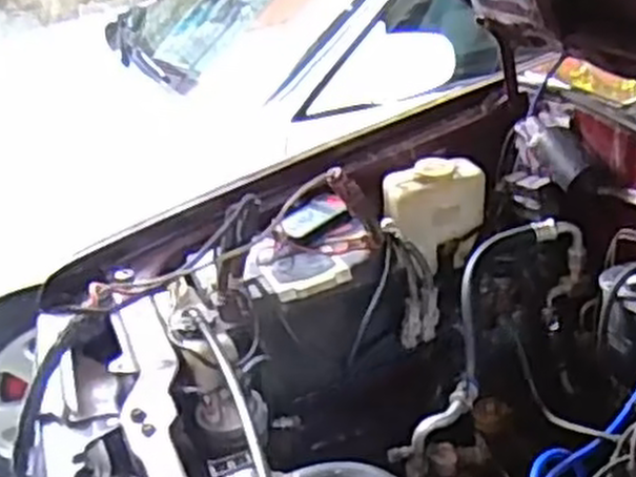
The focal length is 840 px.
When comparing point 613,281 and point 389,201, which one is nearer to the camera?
point 613,281

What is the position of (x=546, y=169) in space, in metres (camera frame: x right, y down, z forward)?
(0.312, -0.095, 1.125)

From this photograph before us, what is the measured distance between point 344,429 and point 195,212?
37.3cm

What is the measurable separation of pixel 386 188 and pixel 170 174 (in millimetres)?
820

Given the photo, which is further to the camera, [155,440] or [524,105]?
[524,105]

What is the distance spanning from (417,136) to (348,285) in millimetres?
294

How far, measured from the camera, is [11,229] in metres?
1.85

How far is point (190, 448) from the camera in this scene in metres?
0.90

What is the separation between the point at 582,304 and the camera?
3.793 ft

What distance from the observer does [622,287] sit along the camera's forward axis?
1.01m

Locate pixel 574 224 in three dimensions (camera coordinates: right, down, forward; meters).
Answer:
(0.350, -0.020, 1.117)

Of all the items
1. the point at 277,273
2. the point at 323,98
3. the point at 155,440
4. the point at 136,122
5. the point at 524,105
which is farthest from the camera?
the point at 136,122

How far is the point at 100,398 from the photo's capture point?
105.5cm

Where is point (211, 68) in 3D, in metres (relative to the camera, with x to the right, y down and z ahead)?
(-0.264, -0.436, 2.264)

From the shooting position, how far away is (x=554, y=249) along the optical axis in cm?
121.6

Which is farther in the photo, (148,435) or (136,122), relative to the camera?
(136,122)

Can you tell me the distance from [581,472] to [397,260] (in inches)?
13.83

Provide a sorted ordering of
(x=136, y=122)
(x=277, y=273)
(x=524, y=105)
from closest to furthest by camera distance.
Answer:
(x=277, y=273) → (x=524, y=105) → (x=136, y=122)

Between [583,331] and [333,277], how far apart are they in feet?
1.24

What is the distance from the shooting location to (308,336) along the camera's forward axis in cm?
105.3

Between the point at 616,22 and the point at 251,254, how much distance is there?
0.52m

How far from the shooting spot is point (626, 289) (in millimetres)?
1008

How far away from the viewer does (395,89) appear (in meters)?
1.75
